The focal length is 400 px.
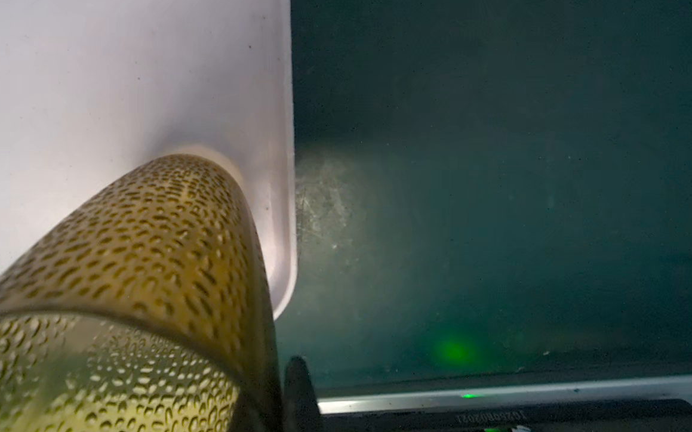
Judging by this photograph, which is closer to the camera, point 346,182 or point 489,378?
point 346,182

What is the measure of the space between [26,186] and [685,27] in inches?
10.76

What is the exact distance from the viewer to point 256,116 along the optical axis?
6.15 inches

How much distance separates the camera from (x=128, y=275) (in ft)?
0.232

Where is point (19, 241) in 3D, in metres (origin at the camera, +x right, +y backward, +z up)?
(-0.146, -0.157, -0.012)

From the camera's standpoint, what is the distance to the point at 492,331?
0.219 m

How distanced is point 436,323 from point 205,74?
0.151m

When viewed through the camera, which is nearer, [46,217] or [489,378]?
[46,217]

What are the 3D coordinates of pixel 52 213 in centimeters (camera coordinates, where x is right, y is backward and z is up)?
(-12.9, -15.6, 0.0)

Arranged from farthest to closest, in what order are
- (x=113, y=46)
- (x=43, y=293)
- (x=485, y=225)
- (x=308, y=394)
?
(x=485, y=225) > (x=113, y=46) > (x=308, y=394) > (x=43, y=293)

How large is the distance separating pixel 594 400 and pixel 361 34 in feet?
0.691

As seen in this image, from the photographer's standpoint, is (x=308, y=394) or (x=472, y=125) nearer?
(x=308, y=394)

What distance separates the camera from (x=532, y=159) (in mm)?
187

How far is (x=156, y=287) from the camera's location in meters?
0.072

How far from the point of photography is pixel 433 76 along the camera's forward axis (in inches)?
6.52

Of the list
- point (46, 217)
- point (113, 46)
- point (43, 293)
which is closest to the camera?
point (43, 293)

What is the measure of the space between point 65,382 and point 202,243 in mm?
59

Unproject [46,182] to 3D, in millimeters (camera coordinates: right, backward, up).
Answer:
(-128, -150, 12)

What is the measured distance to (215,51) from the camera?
0.144 metres

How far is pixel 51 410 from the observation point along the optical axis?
9.9cm

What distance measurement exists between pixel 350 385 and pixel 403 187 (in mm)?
100

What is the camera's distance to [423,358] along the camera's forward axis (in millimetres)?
218

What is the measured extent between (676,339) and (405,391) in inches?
5.05
